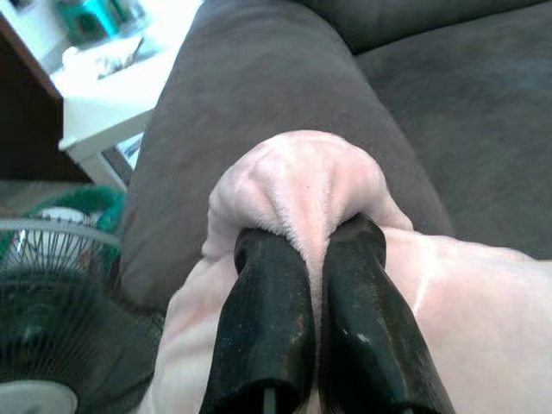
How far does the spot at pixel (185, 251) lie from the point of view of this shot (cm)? 22.3 cm.
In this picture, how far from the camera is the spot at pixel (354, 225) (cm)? 8.1 cm.
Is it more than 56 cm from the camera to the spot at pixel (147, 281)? Nope.
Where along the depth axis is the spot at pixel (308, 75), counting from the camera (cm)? 35.0 cm.
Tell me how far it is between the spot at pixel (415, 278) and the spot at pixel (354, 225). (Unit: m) 0.044 m.
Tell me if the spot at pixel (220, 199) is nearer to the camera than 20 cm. Yep.
